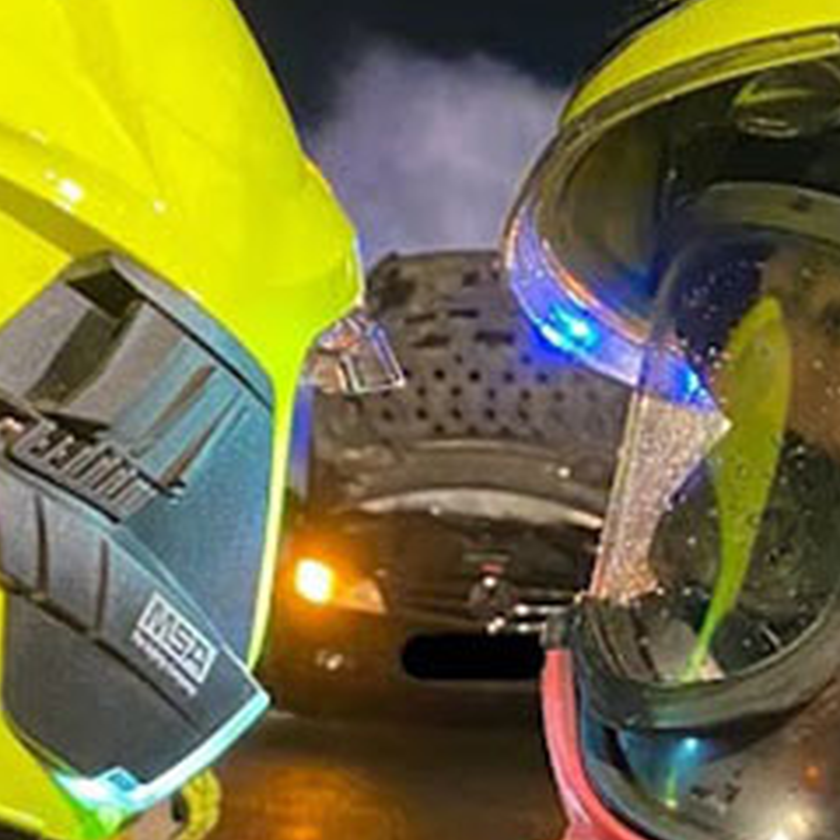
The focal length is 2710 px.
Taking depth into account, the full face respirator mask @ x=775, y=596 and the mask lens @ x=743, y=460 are 5 centimetres apart.
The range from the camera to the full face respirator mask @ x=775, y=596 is 76 centimetres.
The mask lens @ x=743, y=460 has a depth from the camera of 78 centimetres.
